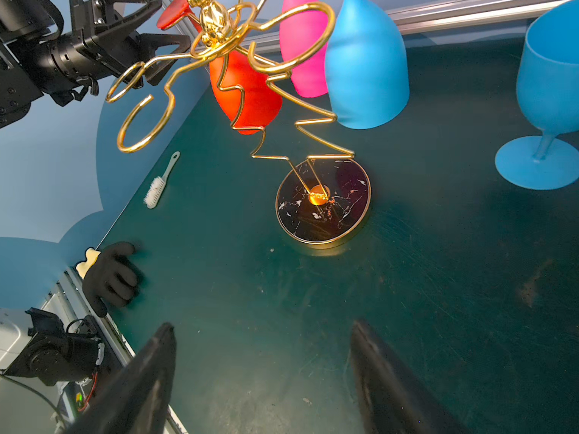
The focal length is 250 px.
Operator: Cropping in from just one edge, from which edge, bottom or top, would the black glove at (109, 280) survive longer than the small white brush at (160, 181)?
Robot: Top.
Operator: Is it false that the small white brush at (160, 181) sits right of the photo's centre?
Robot: Yes.
